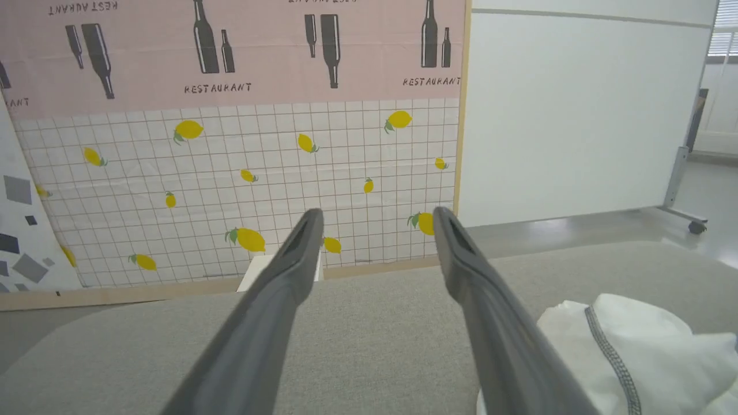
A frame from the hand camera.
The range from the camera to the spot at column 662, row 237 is 1209 mm.
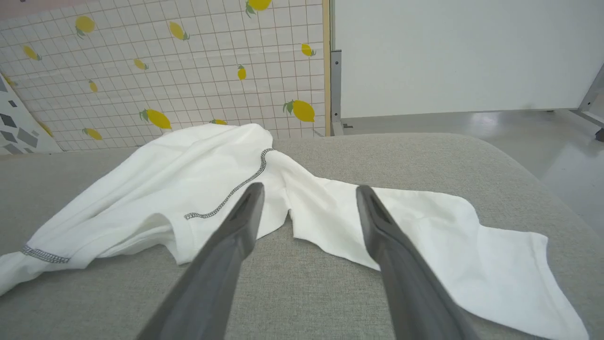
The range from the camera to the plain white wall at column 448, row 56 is 910 mm.
